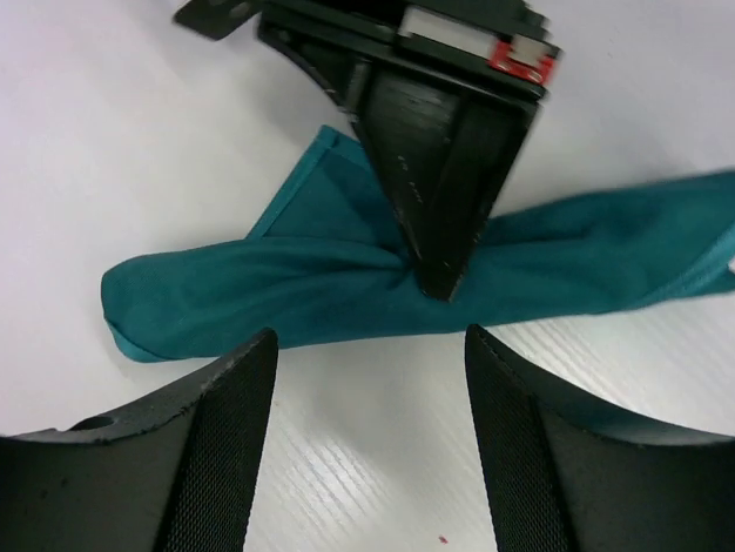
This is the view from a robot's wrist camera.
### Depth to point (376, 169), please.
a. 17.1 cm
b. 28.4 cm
a. 17.1 cm

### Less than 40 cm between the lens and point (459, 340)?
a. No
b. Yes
b. Yes

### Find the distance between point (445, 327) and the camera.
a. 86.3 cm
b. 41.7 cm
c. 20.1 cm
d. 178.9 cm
c. 20.1 cm

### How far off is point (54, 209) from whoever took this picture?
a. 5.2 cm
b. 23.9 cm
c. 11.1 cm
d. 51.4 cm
b. 23.9 cm

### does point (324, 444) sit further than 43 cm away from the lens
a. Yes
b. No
b. No

